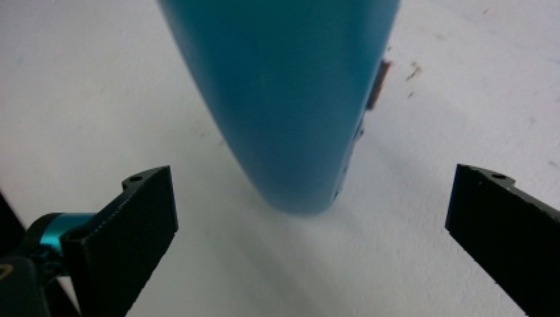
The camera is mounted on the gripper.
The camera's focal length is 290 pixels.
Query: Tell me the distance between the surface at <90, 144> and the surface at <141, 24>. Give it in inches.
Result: ~4.1 inches
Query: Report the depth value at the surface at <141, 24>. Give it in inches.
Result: ~8.8 inches
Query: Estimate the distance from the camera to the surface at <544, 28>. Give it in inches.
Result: ~7.5 inches
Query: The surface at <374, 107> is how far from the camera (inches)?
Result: ~7.1 inches
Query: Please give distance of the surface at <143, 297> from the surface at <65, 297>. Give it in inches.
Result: ~1.7 inches
